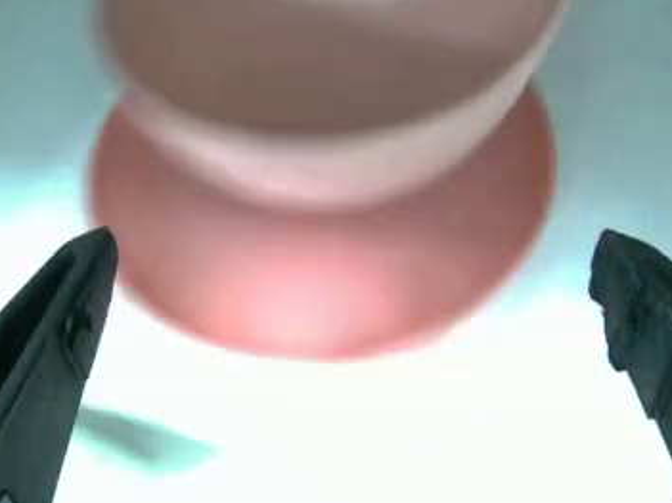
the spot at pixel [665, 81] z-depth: 23.0 cm.
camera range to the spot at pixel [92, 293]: 10.6 cm.
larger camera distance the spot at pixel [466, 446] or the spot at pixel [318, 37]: The spot at pixel [318, 37].
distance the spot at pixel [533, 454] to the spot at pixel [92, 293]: 13.9 cm.
